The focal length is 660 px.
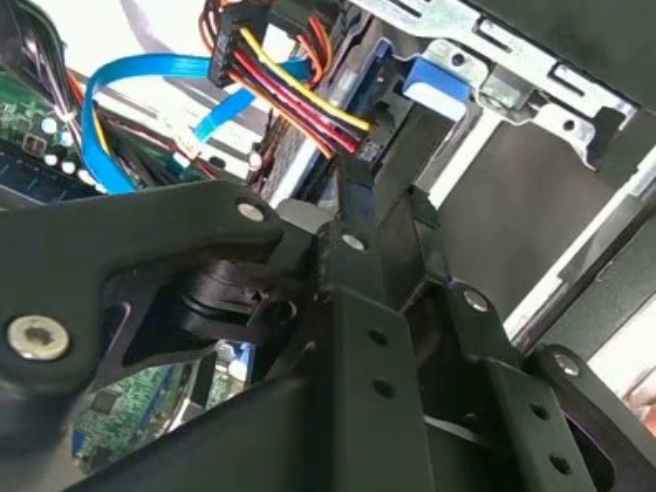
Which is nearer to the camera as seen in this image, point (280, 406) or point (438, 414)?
point (280, 406)

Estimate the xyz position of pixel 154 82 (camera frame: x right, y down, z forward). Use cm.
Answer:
(-8.9, -8.5, 33.8)

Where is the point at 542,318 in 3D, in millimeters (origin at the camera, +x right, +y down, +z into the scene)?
(64, 22, 197)

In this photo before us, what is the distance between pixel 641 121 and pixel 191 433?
0.142 metres

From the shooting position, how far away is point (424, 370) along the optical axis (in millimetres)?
122

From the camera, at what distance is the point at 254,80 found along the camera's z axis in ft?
0.595

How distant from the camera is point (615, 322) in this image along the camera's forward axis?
19.1 cm

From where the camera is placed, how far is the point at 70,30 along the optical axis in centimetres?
32.5

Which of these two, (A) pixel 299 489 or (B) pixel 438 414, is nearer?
(A) pixel 299 489

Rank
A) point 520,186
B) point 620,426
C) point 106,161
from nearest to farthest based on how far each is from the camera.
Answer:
point 620,426, point 106,161, point 520,186

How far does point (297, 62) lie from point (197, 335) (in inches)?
5.69

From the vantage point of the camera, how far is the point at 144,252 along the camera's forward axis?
0.092m

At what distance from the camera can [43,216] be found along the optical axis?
0.088 metres

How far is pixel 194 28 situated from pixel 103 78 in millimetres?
146

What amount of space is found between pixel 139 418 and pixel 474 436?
385 mm

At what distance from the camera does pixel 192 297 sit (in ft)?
0.359

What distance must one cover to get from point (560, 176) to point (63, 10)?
246mm

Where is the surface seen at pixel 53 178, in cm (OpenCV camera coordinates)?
(-14.2, -3.5, 33.9)

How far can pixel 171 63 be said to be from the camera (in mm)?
206

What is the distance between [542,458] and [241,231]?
0.058 meters

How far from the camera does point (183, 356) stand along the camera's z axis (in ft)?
0.365

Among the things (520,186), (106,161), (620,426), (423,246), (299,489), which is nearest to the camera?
(299,489)
